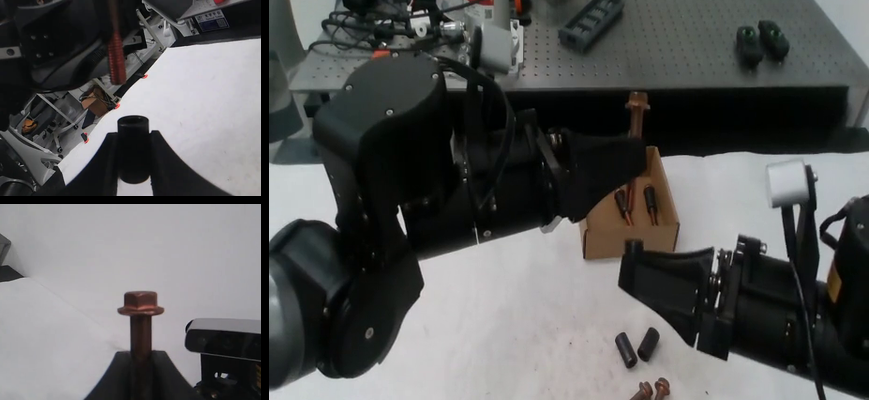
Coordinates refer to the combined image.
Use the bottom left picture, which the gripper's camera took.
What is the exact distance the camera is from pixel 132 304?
104 millimetres

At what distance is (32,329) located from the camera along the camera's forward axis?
1.844 ft

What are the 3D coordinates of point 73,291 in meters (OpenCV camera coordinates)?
(-0.144, -0.028, 0.663)

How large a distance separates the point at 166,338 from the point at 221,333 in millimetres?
400

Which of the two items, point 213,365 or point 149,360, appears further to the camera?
point 213,365

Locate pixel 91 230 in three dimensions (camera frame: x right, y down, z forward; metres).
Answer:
(-0.090, -0.167, 0.607)

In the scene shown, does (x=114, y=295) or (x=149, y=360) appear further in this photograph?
(x=114, y=295)

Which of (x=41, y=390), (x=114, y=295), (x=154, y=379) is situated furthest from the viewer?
(x=114, y=295)

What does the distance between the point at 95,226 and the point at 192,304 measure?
11.13 inches

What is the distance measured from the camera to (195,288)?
548 mm

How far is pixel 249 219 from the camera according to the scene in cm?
48.1

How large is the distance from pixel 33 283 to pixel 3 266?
0.097 m

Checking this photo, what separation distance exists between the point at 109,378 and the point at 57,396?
1.355ft

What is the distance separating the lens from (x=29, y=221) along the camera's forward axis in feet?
2.180

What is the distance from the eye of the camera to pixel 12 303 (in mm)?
596

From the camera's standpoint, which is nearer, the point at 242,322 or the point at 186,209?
the point at 242,322

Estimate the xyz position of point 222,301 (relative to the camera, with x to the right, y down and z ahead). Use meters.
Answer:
(0.189, -0.001, 0.532)

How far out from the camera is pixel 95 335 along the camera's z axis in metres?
0.645

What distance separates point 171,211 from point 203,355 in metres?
0.385

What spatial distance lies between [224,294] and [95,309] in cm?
30.5

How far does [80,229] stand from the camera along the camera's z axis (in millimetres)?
618

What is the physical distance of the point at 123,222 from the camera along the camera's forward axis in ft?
1.888

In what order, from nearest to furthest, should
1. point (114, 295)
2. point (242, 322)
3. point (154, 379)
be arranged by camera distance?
point (154, 379) → point (242, 322) → point (114, 295)
